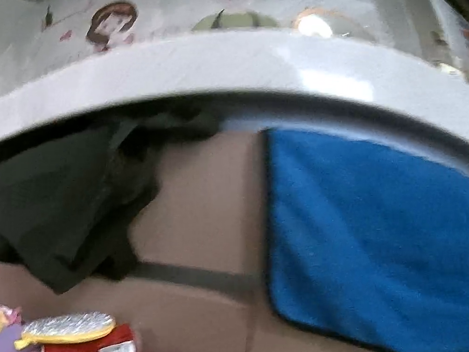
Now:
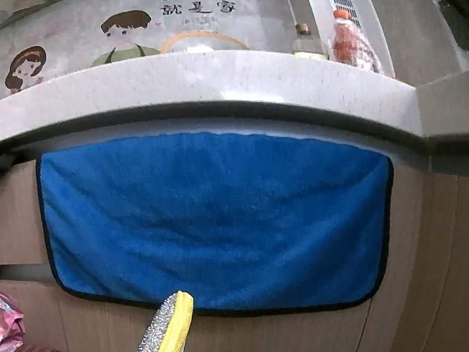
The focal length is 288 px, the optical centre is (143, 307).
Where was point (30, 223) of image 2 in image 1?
[233, 218]
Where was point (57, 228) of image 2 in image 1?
[291, 238]
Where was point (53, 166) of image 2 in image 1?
[297, 154]
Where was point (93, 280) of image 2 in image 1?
[320, 311]
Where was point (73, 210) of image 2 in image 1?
[320, 220]
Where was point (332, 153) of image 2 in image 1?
out of view
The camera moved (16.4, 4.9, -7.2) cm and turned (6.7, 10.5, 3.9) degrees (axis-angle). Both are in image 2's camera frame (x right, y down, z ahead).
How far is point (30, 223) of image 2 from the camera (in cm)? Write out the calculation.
Same point in image 1: (233, 218)
Lens distortion: too large to triangulate
Depth by eye ~ 31.6 cm
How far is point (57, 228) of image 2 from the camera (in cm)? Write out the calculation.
Same point in image 1: (291, 238)
Lens distortion: too large to triangulate
Depth by eye ~ 28.6 cm
